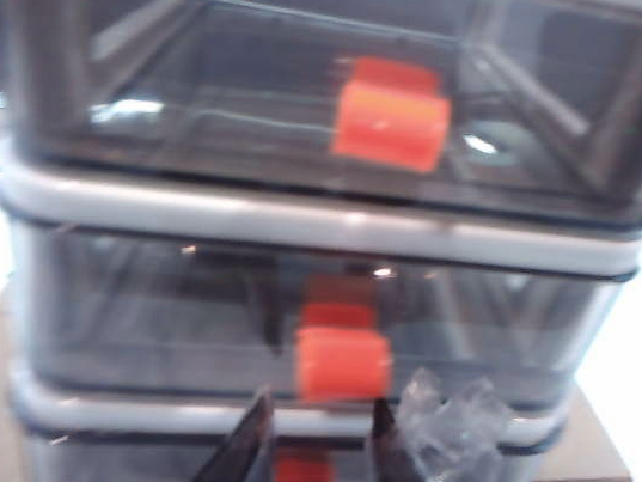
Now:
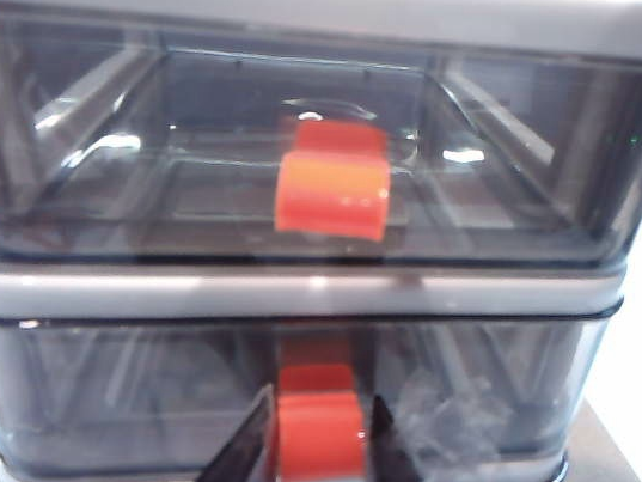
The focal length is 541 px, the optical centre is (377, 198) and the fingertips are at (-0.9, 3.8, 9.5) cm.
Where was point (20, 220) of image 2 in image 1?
[69, 134]
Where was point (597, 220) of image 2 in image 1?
[623, 189]
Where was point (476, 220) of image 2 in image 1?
[504, 181]
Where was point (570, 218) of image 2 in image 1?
[598, 185]
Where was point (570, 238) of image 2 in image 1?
[597, 203]
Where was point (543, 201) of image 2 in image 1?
[571, 170]
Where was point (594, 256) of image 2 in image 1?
[618, 221]
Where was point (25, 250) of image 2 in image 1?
[73, 158]
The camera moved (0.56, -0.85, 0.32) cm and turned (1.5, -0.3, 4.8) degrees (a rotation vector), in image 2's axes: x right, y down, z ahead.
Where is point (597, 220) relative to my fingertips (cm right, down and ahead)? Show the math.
In image 1: (623, 189)
Lens distortion: small
Without the rotation = (623, 189) rotated by (-1.5, 0.3, -4.8) degrees = (625, 182)
Shift in y = 182 − 220 = -38 px
Pixels from centre = 182 − 198 = -16 px
Depth = (focal length × move down − pixels from centre × move ahead) ÷ shift = (541 × (-0.85) − (-16) × 0.32) ÷ (-38) = (-459.85 − (-5.12)) ÷ (-38) = -454.73 ÷ (-38) = 12.0 cm
Right of the camera = (x − centre x) × depth ÷ focal length = (597 − 377) × 12.0 ÷ 541 = 4.9 cm
Down from the camera = (y − centre y) × depth ÷ focal length = (220 − 198) × 12.0 ÷ 541 = 0.5 cm
Offset = (right, down, depth) − fingertips = (4.9, 0.5, 12.0) − (-0.9, 3.8, 9.5) = (5.8, -3.3, 2.5) cm
Between the fingers? no
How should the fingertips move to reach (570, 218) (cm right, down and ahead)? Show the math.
In image 1: (598, 185)
Lens distortion: small
Without the rotation = (598, 185) rotated by (-1.5, 0.3, -4.8) degrees = (600, 181)
Shift in y = 181 − 218 = -37 px
Pixels from centre = 181 − 198 = -17 px
Depth = (focal length × move down − pixels from centre × move ahead) ÷ shift = (541 × (-0.85) − (-17) × 0.32) ÷ (-37) = (-459.85 − (-5.44)) ÷ (-37) = -454.41 ÷ (-37) = 12.3 cm
Right of the camera = (x − centre x) × depth ÷ focal length = (570 − 377) × 12.3 ÷ 541 = 4.4 cm
Down from the camera = (y − centre y) × depth ÷ focal length = (218 − 198) × 12.3 ÷ 541 = 0.5 cm
Offset = (right, down, depth) − fingertips = (4.4, 0.5, 12.3) − (-0.9, 3.8, 9.5) = (5.3, -3.3, 2.8) cm
Between the fingers? no
